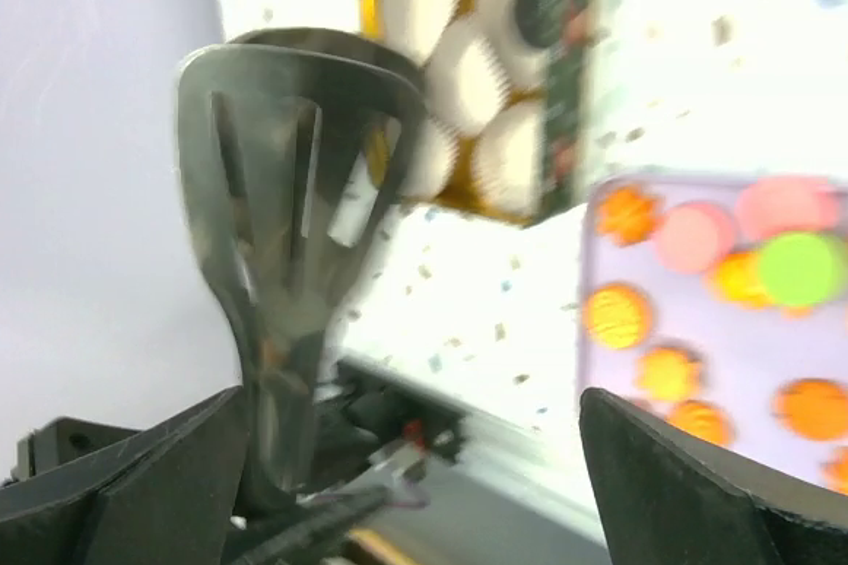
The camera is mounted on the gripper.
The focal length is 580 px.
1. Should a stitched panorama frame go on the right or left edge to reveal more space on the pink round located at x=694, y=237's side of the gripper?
Right.
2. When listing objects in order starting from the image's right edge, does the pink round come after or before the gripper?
Before.
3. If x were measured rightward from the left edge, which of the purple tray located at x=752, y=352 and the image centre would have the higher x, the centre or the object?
The object.
